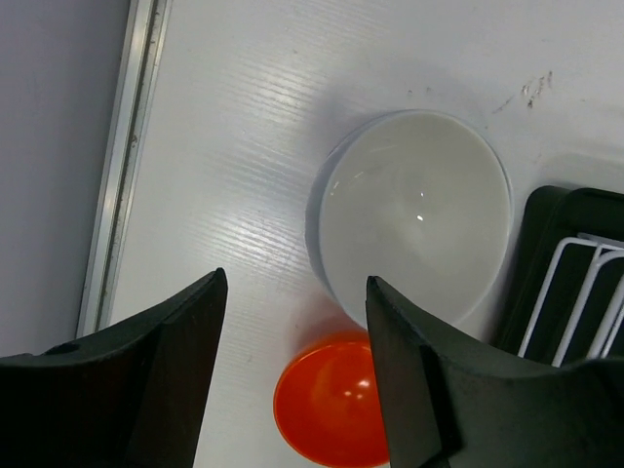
Does the camera see pixel (501, 279) at a greater distance than pixel (307, 30)?

Yes.

Would you say pixel (106, 336) sits under 60 millimetres away from the camera?

No.

Depth to pixel (290, 374), please.

About 266 millimetres.

Depth estimate for pixel (217, 55), please.

About 255 millimetres.

